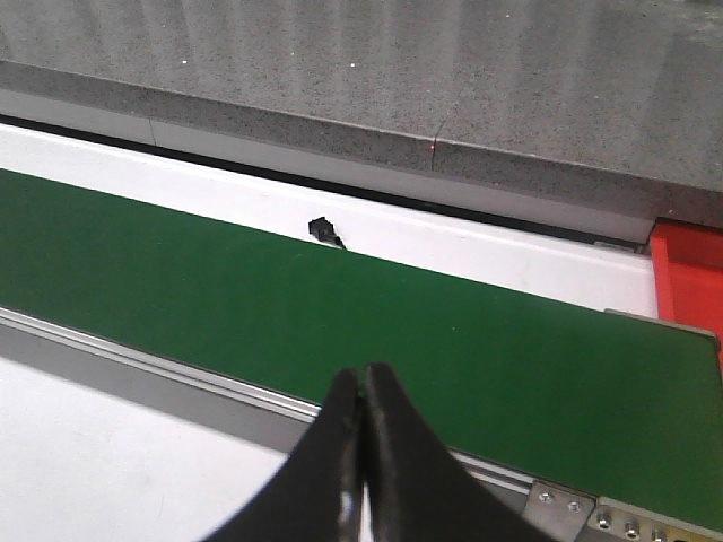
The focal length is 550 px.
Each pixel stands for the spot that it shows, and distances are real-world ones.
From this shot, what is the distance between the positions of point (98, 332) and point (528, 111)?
0.472 meters

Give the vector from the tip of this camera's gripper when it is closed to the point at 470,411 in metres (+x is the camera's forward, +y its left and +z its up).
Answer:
(0.231, -0.067, -0.064)

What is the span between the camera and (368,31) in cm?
78.1

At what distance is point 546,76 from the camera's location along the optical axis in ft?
2.214

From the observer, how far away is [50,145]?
0.726 m

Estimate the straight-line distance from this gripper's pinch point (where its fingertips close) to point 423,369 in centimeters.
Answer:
26.2

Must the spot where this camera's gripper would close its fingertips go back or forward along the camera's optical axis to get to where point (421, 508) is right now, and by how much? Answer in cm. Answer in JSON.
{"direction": "back", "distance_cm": 5.1}

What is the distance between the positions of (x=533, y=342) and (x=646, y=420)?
8.2 centimetres

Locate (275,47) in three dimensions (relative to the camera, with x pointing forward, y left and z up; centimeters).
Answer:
(73.1, 10.8, 27.4)

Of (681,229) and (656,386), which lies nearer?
(656,386)

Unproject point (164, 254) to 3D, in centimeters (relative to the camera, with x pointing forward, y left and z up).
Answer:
(45.8, 15.9, 0.3)

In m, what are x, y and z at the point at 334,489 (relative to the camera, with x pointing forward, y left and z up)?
(0.071, 0.003, -0.029)

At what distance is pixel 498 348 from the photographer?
1.265ft

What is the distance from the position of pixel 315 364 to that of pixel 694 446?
23.4 cm

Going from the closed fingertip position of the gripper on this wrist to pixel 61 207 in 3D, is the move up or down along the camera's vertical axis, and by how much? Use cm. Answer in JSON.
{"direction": "up", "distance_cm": 7.7}

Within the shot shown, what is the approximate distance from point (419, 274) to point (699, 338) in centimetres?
20.2

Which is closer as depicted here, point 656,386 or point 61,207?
point 656,386

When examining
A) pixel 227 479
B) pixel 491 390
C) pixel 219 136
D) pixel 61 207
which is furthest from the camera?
pixel 219 136

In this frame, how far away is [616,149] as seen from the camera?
54.7cm

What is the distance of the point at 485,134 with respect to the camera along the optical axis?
1.850ft

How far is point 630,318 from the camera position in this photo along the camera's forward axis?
0.408 meters

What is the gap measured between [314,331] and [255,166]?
338 mm

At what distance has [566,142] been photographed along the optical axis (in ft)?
1.820

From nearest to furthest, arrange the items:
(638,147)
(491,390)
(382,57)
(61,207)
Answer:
(491,390)
(61,207)
(638,147)
(382,57)

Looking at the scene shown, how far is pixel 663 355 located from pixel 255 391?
0.277 metres

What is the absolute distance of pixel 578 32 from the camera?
0.792 m
